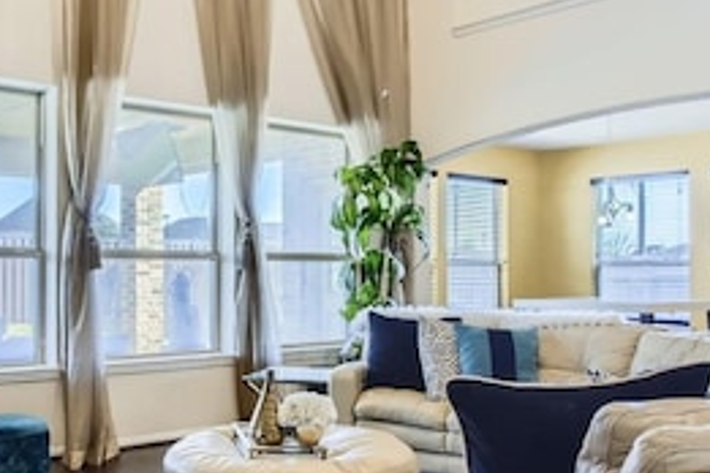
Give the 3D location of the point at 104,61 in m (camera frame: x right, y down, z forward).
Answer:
(-1.57, -1.09, 4.98)

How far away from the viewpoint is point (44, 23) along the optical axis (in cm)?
490

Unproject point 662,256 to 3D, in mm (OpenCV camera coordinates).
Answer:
(3328, 248, 9880)

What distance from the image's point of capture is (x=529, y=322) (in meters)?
4.82

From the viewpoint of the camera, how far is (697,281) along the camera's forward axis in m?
9.56

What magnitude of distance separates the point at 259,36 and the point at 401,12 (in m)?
1.74

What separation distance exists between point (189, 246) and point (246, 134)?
890 mm

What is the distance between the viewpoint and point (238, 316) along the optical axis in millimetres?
5794

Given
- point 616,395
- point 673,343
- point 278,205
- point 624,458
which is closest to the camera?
point 624,458

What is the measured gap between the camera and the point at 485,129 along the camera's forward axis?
6.82m

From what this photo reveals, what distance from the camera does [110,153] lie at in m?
4.97

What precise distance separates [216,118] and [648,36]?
117 inches

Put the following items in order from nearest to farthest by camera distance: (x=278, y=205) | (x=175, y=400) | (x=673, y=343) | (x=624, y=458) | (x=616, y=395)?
1. (x=624, y=458)
2. (x=616, y=395)
3. (x=673, y=343)
4. (x=175, y=400)
5. (x=278, y=205)

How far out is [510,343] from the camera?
15.2ft

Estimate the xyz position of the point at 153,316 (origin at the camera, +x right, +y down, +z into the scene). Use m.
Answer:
(-1.40, 0.55, 5.52)

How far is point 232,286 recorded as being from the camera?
585 cm

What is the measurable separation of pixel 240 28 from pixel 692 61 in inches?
118

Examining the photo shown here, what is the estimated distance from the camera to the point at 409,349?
186 inches

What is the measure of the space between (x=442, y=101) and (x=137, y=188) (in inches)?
111

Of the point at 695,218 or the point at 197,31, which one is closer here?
the point at 197,31

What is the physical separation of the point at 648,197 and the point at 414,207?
4513 mm

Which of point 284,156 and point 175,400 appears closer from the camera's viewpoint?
point 175,400

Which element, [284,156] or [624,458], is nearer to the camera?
[624,458]
